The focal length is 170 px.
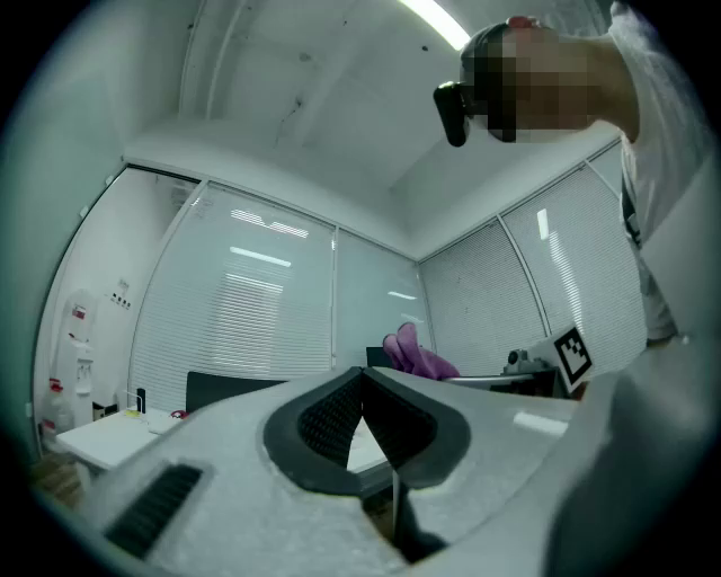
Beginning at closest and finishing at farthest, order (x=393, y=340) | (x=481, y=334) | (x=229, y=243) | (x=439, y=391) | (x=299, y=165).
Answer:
(x=439, y=391) < (x=393, y=340) < (x=229, y=243) < (x=481, y=334) < (x=299, y=165)

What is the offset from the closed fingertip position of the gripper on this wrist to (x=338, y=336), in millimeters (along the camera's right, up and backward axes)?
(-185, -326, -1155)

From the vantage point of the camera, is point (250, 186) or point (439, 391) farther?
point (250, 186)

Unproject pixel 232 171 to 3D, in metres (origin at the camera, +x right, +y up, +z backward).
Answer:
(-1.188, 1.064, -1.161)

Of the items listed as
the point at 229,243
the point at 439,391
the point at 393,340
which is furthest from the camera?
the point at 229,243

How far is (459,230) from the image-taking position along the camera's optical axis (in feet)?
6.399

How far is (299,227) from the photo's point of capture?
143.5 centimetres

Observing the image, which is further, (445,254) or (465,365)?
(445,254)

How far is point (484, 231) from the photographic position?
1.657m

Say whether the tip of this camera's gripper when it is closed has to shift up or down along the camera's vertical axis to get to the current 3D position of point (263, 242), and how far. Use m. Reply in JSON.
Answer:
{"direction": "up", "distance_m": 0.393}

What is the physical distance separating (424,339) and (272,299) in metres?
1.620

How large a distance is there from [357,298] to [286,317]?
65.0cm

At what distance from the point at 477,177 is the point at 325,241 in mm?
2176

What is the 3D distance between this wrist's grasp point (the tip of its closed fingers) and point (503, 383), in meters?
0.136

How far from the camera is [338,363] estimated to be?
1177mm

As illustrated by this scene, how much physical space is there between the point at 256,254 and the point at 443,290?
2.008 m

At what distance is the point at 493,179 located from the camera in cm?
160.0

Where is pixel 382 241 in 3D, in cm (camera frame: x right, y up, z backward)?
(26.1, 56.8, -207.5)

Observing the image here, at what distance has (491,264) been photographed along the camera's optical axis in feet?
5.089

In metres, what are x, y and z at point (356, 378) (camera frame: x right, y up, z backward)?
(-0.003, -0.058, -0.100)

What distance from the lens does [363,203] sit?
2.180 meters

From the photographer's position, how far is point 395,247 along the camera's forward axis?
7.239ft

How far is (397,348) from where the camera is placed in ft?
0.578

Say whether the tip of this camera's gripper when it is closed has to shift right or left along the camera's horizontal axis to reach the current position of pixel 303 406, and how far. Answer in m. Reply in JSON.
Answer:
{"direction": "left", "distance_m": 0.031}

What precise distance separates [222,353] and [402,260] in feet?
6.863

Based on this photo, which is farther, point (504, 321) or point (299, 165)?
point (299, 165)

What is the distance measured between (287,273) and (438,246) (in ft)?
6.149
